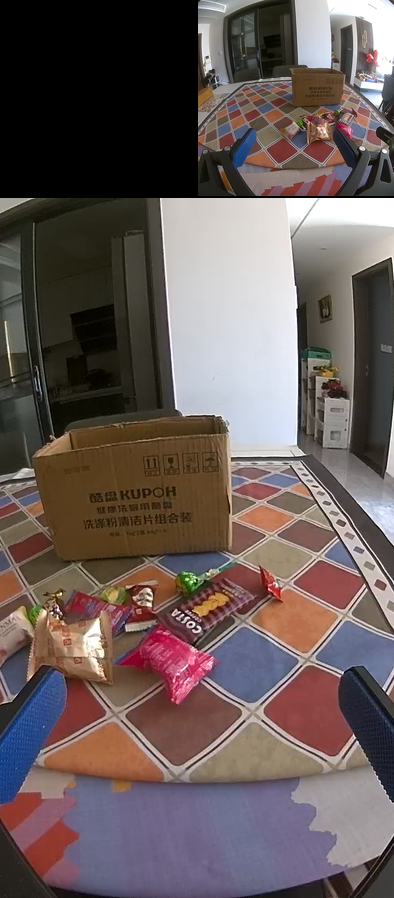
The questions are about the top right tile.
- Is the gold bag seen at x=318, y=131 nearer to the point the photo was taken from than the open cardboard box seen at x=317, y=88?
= Yes.
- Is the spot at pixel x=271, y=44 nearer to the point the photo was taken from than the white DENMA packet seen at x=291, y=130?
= No.
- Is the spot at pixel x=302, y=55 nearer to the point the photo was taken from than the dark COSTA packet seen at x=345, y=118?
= No.
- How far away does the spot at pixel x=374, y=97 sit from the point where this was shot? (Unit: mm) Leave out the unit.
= 1930
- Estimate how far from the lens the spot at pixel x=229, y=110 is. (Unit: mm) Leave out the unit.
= 411
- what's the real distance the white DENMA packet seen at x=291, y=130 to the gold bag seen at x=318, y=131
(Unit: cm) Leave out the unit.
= 8.0
